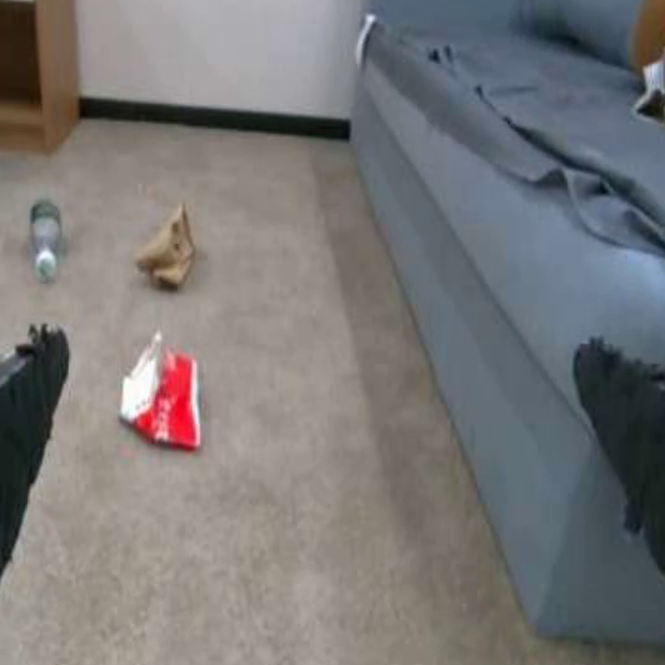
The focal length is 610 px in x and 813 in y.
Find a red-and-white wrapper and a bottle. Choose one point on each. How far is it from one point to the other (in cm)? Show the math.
Red-and-white wrapper: pixel (161, 389), depth ≈ 82.0 cm
Bottle: pixel (44, 214), depth ≈ 111.6 cm
Offset in the image plane ≈ 35.3 cm
Depth offset = 111.6 − 82.0 = 29.6 cm
Distance = √(offset in the image plane² + depth offset²) = √(35.3² + 29.6²) = 46.1 cm
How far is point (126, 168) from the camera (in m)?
1.544
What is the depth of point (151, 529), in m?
0.659
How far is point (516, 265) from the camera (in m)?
0.612
